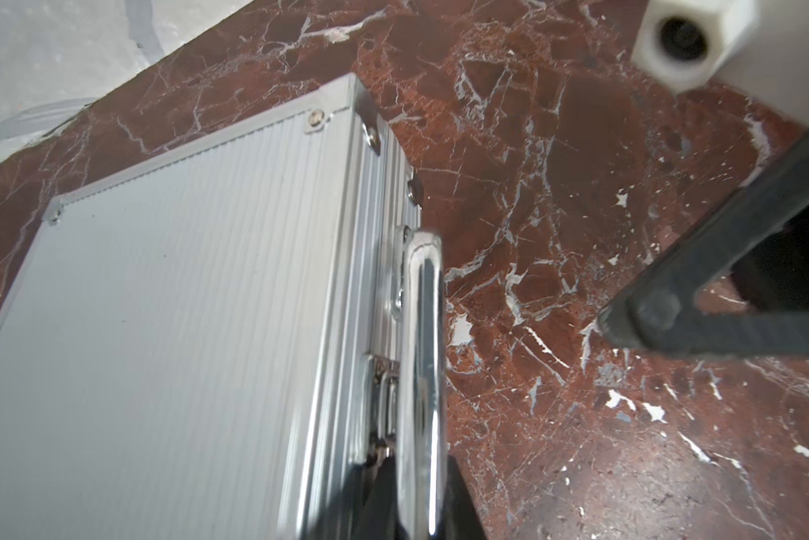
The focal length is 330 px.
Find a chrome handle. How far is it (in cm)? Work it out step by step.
Pixel: (425, 469)
Edges: (397, 402), (445, 402)
Size in the image = 445 - 397 = 48 px
True size ~ 1.1 cm
Distance = focal length * true size / size in the image = 330 * 1.1 / 48 = 7.6 cm
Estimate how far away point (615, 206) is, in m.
0.246
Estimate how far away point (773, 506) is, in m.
0.180
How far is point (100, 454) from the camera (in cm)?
10.2
